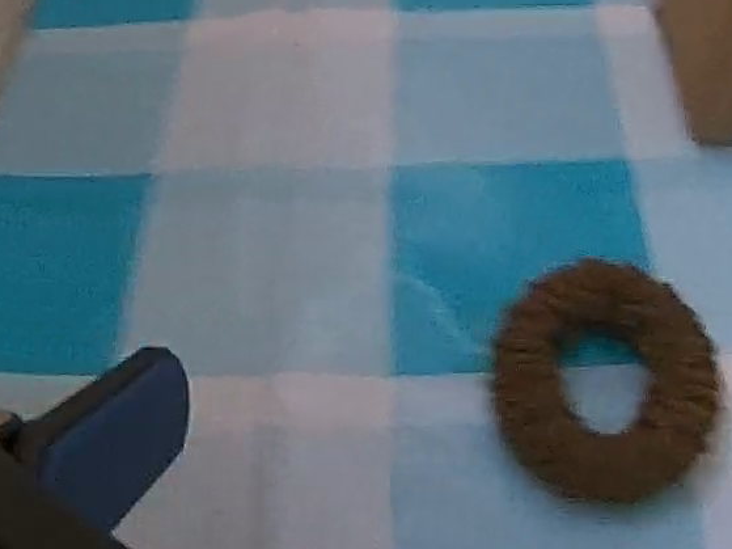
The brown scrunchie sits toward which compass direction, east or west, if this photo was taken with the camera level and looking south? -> west
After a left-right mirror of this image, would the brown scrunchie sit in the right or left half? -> left
